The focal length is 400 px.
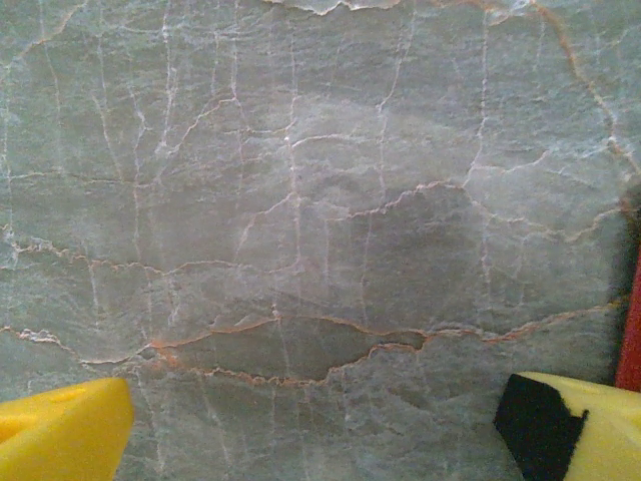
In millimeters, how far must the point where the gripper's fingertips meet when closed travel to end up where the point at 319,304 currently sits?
20

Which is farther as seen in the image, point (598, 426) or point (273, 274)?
point (273, 274)

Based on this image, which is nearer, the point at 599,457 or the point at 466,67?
the point at 599,457

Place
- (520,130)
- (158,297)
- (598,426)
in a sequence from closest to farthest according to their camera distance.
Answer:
(598,426)
(520,130)
(158,297)

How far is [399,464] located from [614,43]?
0.351ft

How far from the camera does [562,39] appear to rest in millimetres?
86

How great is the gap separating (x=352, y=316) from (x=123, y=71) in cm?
9.2

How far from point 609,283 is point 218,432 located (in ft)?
0.34

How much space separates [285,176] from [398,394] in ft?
0.20

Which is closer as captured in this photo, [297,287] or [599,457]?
[599,457]

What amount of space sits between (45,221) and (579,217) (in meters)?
0.14

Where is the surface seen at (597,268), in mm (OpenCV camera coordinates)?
(62, 6, 85)

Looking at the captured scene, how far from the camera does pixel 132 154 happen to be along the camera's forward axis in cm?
10.9

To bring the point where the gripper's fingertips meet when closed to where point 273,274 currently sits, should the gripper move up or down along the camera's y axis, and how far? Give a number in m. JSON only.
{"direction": "up", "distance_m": 0.026}

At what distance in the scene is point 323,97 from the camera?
9.7 centimetres

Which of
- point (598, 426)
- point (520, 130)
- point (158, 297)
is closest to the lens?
point (598, 426)

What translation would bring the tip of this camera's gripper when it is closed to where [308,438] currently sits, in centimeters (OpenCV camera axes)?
(-0.3, 1.6, 0.7)

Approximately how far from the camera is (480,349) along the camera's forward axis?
0.299 feet

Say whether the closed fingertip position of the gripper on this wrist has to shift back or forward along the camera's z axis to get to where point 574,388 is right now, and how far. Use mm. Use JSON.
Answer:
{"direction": "back", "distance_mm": 17}

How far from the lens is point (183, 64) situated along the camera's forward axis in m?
0.10

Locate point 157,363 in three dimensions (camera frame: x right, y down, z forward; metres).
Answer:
(-0.044, 0.034, 0.109)

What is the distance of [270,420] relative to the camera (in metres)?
0.10

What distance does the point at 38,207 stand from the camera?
11.7cm

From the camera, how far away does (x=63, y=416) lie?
0.07 m

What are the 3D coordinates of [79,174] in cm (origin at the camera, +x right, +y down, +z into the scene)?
(-6.8, -1.9, 11.3)

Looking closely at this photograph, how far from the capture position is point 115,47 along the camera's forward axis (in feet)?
0.36

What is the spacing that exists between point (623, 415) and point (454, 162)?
0.06m
